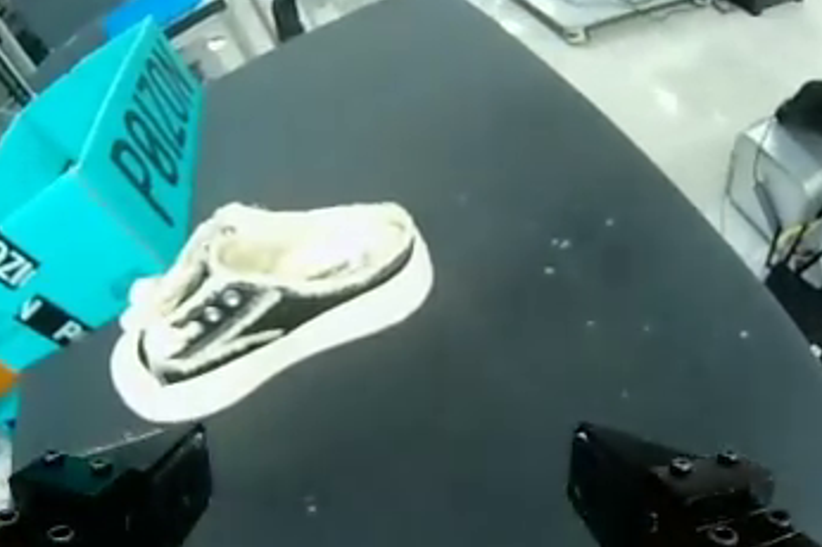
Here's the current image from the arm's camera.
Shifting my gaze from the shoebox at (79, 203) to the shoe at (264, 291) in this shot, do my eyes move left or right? Right
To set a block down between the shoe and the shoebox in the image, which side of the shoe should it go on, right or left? Left
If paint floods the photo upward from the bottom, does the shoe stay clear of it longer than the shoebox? No
